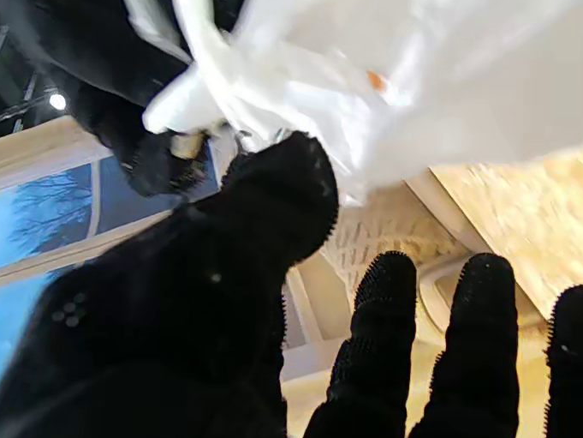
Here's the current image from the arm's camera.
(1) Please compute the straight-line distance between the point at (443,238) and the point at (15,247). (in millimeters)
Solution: 751
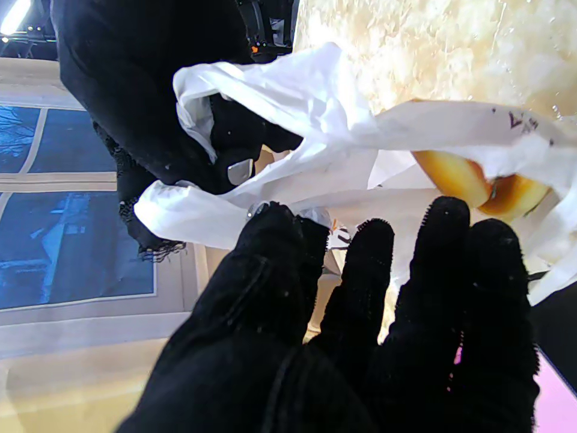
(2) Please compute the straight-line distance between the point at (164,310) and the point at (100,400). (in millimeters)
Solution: 138
